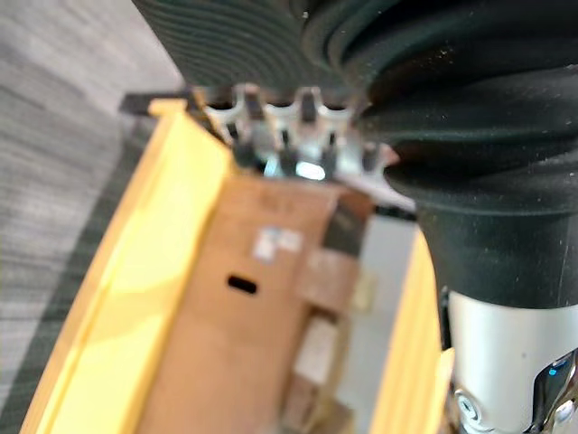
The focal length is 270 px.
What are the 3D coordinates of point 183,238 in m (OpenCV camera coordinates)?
(-0.225, 0.022, 0.537)

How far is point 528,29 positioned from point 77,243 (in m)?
0.707

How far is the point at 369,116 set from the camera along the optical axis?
0.064 meters

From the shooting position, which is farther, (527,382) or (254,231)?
(254,231)

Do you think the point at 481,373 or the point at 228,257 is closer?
the point at 481,373

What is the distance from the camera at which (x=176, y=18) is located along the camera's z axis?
6.3 centimetres

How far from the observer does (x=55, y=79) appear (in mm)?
469

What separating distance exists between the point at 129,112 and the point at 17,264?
347mm

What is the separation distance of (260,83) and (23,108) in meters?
0.596

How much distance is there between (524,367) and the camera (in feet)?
0.201

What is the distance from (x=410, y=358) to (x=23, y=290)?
656 mm

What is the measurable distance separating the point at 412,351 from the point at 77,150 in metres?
0.649

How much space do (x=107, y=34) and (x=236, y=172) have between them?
0.343m

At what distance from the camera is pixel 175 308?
55.5 cm

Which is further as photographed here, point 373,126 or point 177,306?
point 177,306

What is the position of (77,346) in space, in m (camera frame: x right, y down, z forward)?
(-0.350, 0.189, 0.431)

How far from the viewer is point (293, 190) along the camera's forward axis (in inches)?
20.23

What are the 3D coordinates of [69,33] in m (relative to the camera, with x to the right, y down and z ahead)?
(-0.399, -0.339, 0.468)

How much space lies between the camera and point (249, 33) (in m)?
0.062

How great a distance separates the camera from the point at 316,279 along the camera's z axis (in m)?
0.454

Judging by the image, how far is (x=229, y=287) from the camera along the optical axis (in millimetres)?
517
